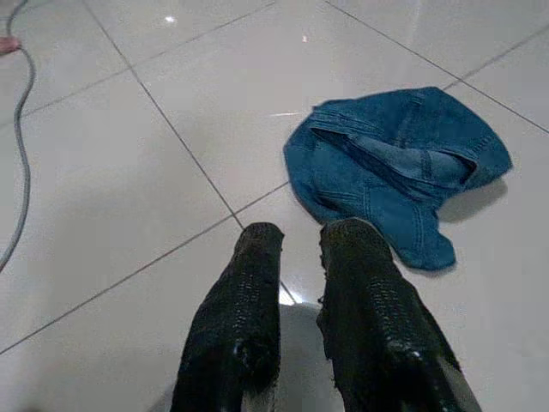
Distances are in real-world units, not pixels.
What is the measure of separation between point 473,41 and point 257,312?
1.054 meters

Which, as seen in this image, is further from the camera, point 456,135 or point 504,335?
point 456,135

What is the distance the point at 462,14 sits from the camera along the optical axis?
94.0 cm

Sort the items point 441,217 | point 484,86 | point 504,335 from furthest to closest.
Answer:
point 484,86 → point 441,217 → point 504,335

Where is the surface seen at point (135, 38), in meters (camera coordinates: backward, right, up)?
(-1.023, -0.421, 0.488)

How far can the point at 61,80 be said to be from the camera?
3.114ft

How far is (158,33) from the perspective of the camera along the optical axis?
1026mm

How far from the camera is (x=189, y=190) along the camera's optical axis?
0.710m

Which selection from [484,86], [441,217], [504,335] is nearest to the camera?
[504,335]

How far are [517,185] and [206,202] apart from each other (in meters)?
0.598

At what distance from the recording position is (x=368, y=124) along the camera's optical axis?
68.9cm

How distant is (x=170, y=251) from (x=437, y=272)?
473 millimetres

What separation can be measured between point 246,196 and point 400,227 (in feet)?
0.957

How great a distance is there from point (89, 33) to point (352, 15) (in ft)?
2.615

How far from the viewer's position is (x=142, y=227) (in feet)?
2.211

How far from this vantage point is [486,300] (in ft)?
1.832

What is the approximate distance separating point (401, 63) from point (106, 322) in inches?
33.92

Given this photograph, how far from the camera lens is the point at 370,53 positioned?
893mm

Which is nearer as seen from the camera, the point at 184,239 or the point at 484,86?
the point at 184,239

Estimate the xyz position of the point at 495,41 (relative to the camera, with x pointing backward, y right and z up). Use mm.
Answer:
(-874, 552, 407)

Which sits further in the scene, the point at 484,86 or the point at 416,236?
the point at 484,86

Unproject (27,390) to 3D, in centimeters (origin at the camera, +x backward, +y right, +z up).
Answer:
(-53.6, -38.6, -29.1)

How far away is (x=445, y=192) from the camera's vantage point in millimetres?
589
